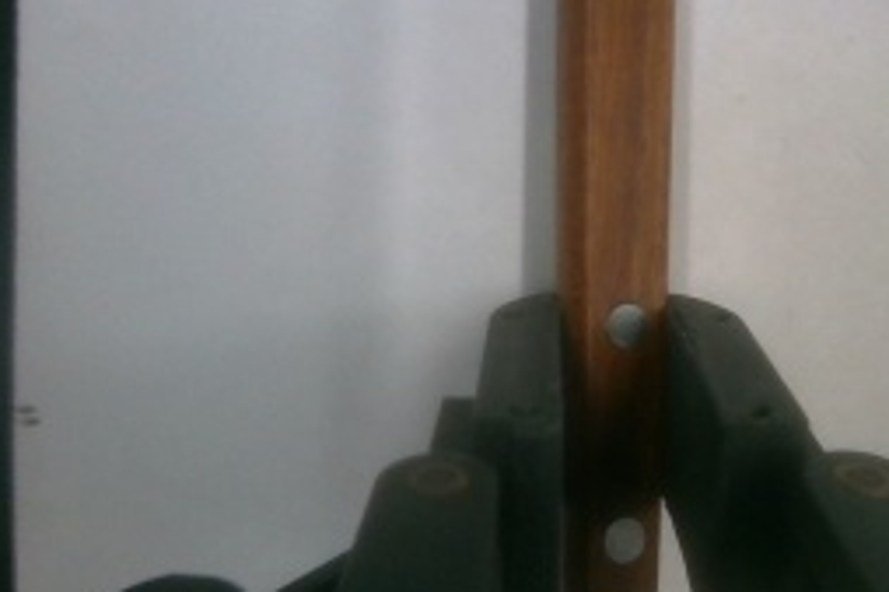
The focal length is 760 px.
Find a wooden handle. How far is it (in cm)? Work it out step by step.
Position in the image: (617, 516)
Opposite edges: (561, 248), (666, 248)
Span in pixels = 666 - 561 = 105 px
True span ≈ 1.2 cm
Depth = focal length * true span / span in pixels = 760 * 1.2 / 105 = 8.7 cm
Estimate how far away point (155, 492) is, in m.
0.106
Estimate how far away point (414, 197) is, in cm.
10.8
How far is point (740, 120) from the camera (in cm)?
11.2
